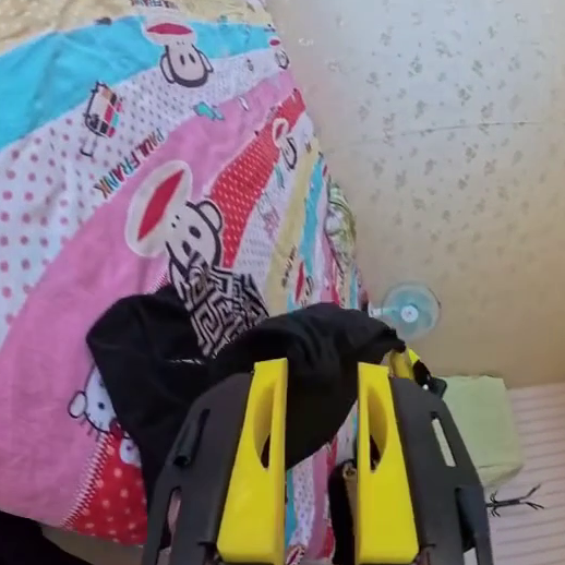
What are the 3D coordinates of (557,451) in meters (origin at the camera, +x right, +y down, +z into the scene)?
(2.527, 1.358, 1.754)

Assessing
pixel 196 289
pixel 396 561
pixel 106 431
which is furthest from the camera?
pixel 196 289

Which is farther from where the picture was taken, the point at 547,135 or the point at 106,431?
the point at 547,135

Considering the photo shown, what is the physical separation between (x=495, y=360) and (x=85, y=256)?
287.1 centimetres

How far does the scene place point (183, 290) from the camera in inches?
15.54

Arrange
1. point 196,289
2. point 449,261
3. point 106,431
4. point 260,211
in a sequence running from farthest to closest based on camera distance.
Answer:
point 449,261 > point 260,211 > point 196,289 > point 106,431

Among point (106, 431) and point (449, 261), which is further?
point (449, 261)

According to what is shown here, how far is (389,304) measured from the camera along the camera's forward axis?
5.901ft

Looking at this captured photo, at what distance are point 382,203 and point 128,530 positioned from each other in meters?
1.70

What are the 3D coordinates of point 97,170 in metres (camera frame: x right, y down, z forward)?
(-0.207, -0.137, 0.316)

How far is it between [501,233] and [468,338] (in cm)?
96.1

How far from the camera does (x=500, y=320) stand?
1929 mm

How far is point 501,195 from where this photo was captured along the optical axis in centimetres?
141.4

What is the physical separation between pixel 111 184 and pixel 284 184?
618 millimetres

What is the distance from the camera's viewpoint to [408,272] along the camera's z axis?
1.86 meters

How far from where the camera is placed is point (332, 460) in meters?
0.77

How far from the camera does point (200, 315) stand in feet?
1.33

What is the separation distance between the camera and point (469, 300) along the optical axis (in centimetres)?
189.3

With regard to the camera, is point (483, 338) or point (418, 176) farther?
point (483, 338)

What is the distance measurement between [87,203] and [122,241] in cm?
5.9

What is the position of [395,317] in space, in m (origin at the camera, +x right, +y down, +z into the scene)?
(0.675, 0.194, 1.762)

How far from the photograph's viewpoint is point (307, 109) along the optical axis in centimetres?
137.8

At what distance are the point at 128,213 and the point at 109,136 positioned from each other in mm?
103
